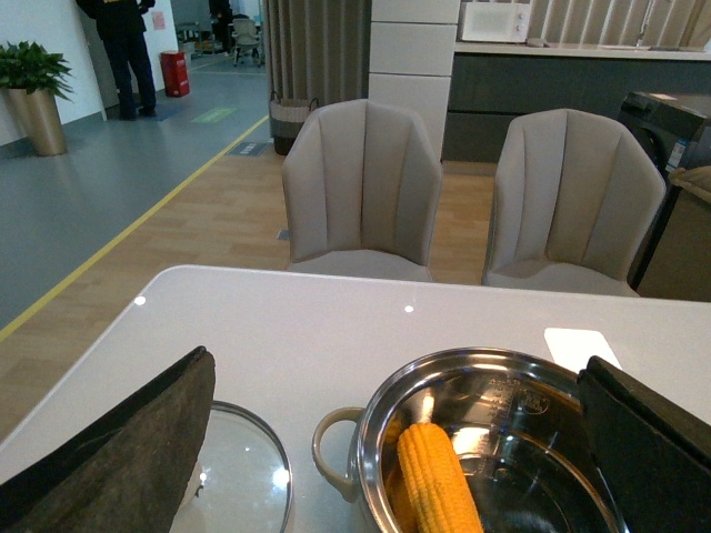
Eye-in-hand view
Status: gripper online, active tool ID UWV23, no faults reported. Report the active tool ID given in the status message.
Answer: The active tool ID is UWV23.
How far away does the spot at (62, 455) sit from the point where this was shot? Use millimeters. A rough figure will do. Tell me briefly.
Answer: About 66 mm from the camera.
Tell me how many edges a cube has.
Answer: A cube has 12 edges.
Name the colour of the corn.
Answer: Yellow-orange
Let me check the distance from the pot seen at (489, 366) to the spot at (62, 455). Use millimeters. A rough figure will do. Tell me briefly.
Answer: Approximately 390 mm.
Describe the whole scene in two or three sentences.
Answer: Two dark gripper fingers reach over a glossy white table holding a shiny metal pot with an ear of corn in it and a round glass lid beside it. Two upholstered chairs stand on the far side of the table, with a kitchen-style counter behind them. In the background on the left are a potted plant, a red bin-like container and people in dark clothing.
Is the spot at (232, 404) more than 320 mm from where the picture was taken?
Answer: yes
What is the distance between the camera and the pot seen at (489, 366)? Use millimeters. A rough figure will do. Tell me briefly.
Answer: Around 412 mm.
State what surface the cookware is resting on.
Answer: A glossy white table
